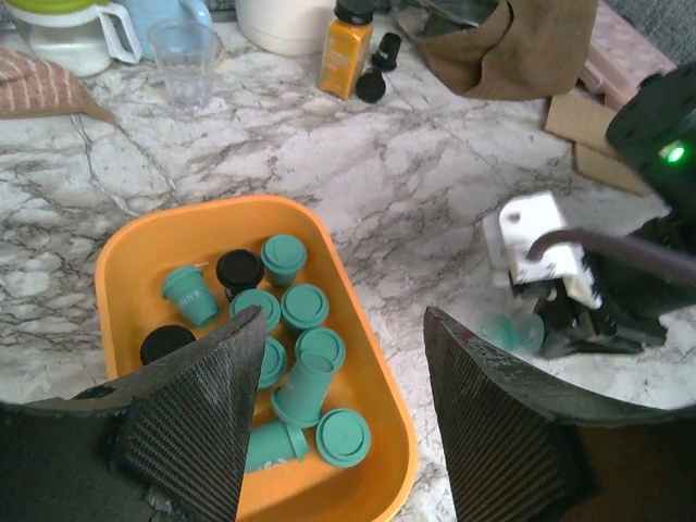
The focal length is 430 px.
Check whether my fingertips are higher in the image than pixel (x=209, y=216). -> no
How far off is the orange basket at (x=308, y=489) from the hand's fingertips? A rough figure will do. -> 20 cm
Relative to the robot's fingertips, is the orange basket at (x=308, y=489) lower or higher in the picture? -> lower
